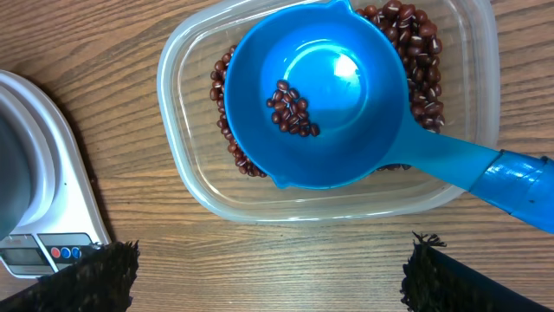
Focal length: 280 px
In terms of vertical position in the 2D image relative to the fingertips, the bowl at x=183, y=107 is further up.
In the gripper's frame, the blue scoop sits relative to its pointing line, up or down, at 60 millimetres up.
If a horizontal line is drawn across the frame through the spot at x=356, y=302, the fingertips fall above it.
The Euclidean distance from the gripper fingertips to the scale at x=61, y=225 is 275 millimetres.
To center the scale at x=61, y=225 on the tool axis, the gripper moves 209 millimetres left and 104 millimetres down.
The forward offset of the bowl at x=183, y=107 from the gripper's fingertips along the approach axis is 83 millimetres.
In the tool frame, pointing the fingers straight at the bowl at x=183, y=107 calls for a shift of 52 millimetres left and 29 millimetres up.
